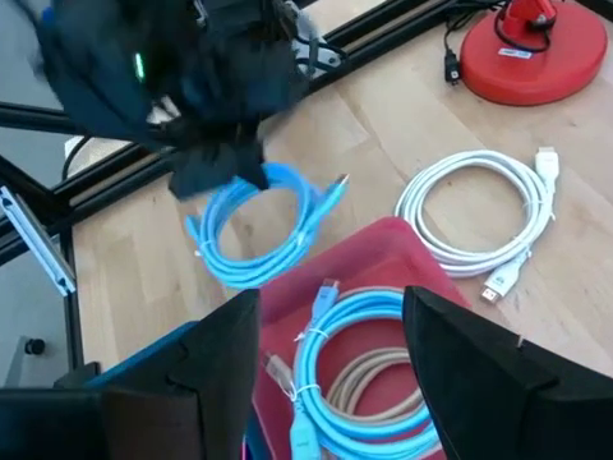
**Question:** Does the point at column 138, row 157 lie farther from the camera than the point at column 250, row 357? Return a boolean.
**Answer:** True

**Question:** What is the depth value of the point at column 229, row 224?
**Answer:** 50.3 cm.

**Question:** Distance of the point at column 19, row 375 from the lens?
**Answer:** 150.9 cm.

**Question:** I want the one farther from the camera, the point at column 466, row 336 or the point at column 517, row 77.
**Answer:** The point at column 517, row 77.

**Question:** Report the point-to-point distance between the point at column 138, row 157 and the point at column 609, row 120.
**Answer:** 57.7 cm.

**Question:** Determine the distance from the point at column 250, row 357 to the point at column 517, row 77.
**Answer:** 48.2 cm.

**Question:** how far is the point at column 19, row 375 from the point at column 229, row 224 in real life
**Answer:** 152.0 cm.

